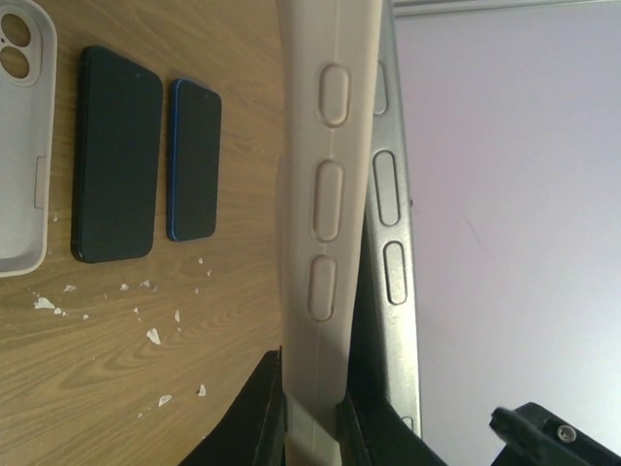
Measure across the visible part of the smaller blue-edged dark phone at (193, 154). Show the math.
True size ≈ 14.5 cm
Opposite edges: (192, 239), (195, 84)
Size in pixels = sqrt((195 - 192)^2 + (239 - 84)^2) = 155 px
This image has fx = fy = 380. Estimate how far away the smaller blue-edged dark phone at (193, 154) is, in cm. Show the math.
Depth = focal length * true size / size in pixels = 380 * 14.5 / 155 = 35.5 cm
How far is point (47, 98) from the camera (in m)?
0.22
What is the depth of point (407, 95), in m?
0.72
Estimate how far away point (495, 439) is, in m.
0.70
